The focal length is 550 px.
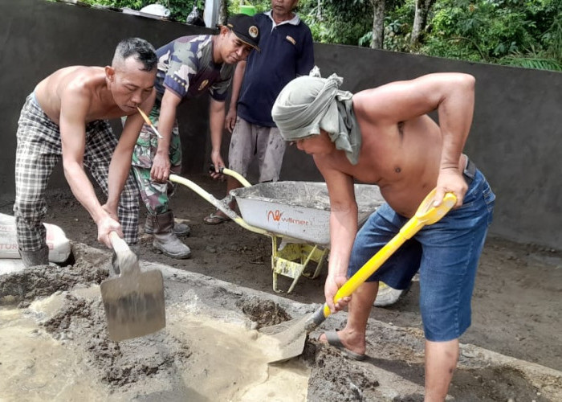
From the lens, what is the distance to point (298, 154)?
20.3 feet

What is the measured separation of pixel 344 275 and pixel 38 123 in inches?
78.3

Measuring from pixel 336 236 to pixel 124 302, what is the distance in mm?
935

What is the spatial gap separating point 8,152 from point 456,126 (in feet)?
13.8

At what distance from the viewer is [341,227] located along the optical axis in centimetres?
244

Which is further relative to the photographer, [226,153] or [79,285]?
[226,153]

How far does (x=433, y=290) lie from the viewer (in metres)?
2.24

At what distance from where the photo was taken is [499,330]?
12.1 feet

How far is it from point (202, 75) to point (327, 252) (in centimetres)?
162

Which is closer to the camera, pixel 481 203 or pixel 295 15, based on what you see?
pixel 481 203

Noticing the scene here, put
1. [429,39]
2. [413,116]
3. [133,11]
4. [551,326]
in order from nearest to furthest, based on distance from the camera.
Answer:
[413,116]
[551,326]
[133,11]
[429,39]

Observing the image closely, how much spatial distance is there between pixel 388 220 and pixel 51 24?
3.99m

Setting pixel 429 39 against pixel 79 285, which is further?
pixel 429 39

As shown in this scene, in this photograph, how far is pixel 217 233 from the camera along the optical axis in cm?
512

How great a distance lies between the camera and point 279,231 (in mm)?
3611

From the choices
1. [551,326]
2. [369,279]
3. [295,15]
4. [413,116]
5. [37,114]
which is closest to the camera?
[413,116]

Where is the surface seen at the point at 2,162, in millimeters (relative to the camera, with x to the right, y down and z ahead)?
(-2463, -338, 4895)

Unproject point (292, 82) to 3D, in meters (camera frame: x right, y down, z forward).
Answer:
(0.04, -0.44, 2.06)

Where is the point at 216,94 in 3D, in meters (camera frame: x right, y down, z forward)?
(-0.53, -0.87, 4.52)

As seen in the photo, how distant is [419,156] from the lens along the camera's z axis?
2197mm

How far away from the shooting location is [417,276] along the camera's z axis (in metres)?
4.43

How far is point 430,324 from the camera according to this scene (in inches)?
88.4

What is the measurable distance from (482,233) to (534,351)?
1594mm
